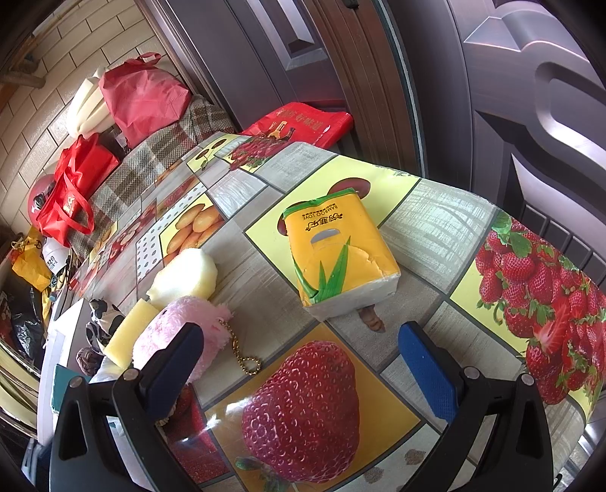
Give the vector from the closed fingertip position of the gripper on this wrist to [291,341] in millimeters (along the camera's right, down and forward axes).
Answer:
(-6, 13, 1)

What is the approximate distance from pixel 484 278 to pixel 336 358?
0.09 m

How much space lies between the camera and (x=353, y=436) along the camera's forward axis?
86 mm

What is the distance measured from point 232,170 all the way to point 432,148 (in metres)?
0.36

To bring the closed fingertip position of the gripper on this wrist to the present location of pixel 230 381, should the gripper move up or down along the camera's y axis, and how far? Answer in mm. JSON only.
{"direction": "down", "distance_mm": 42}

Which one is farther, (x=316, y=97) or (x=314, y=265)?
(x=316, y=97)

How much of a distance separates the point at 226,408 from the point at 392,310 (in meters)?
0.12

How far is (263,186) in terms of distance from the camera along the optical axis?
24.8 centimetres

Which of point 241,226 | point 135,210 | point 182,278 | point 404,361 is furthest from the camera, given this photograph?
point 135,210

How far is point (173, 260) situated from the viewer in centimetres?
19.5

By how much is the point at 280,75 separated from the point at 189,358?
788 mm

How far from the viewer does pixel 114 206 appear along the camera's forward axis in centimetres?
59.2

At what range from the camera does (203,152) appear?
0.48m

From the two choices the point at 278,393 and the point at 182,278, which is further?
the point at 182,278

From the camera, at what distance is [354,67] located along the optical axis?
0.796 ft

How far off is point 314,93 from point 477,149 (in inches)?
18.14

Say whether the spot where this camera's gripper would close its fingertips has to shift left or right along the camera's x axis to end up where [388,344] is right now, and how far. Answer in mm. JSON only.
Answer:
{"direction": "right", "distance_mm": 44}

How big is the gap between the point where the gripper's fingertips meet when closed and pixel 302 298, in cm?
2.3

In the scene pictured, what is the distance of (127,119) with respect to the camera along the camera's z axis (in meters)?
0.48

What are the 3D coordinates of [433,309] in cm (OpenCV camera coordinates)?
(6.9, 2.8, 10.5)

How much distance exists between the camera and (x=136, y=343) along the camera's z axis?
0.401ft

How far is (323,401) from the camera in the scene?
4.03 inches

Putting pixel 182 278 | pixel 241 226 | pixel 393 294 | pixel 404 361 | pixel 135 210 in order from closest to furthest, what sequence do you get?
1. pixel 404 361
2. pixel 393 294
3. pixel 182 278
4. pixel 241 226
5. pixel 135 210

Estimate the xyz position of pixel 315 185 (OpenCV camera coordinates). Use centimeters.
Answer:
(1.5, -6.6, 21.1)

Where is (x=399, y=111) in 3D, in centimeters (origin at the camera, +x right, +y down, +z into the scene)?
(13.5, -19.7, 25.1)

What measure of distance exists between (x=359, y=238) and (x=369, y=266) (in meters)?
0.02

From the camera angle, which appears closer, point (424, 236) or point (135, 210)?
point (424, 236)
